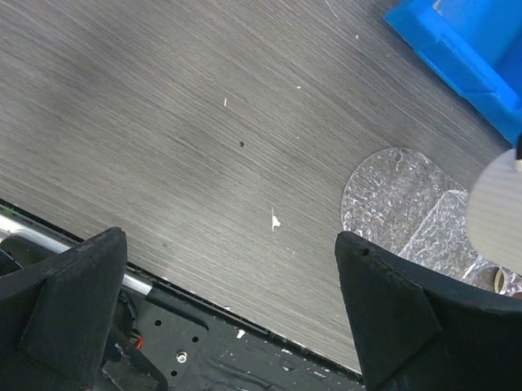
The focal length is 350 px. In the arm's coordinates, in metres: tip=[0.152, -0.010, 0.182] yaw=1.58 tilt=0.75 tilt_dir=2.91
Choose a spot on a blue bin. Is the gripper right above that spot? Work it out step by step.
Blue bin: pixel (498, 45)
Where the gripper would land: (189, 188)
Gap right in the picture ~ 0.313 m
Gap up in the picture ~ 0.141 m
Picture right, in the arm's axes = (cos(yaw), sin(yaw)) = (cos(1.58), sin(1.58)) = (-0.009, 1.000)
Picture up, in the arm's axes = (-sin(yaw), cos(yaw)) = (-1.000, -0.009)
Move = gap right * picture right + gap up * picture up = 0.313 * (-0.009, 1.000) + 0.141 * (-1.000, -0.009) = (-0.144, 0.312) m
New position = tip + move = (0.152, -0.010) + (-0.144, 0.312) = (0.008, 0.302) m
Distance to move = sqrt((-0.144)**2 + 0.312**2) = 0.344 m
Lined up (within 0.02 m)? 0.344 >= 0.02, so no
